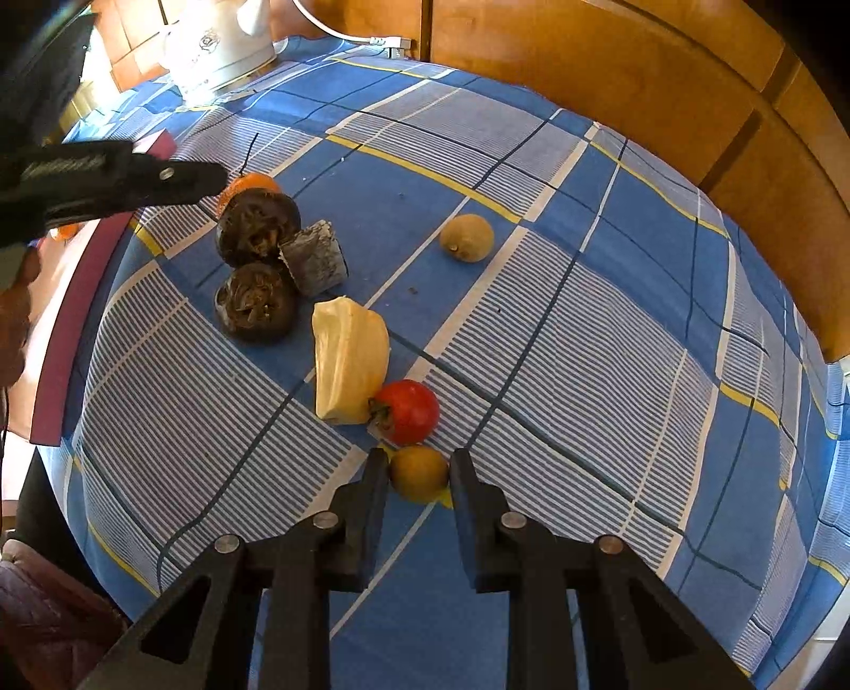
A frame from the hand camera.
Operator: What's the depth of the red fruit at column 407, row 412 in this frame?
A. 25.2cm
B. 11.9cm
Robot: B
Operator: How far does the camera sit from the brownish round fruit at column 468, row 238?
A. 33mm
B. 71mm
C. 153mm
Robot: C
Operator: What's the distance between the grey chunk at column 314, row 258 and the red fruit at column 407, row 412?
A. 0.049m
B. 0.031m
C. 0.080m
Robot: C
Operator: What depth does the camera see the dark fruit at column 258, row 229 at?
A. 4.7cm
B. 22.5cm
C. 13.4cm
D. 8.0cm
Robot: C
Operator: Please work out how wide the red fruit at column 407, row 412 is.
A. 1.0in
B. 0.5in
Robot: A
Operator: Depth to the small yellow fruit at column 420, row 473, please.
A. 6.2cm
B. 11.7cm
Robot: B
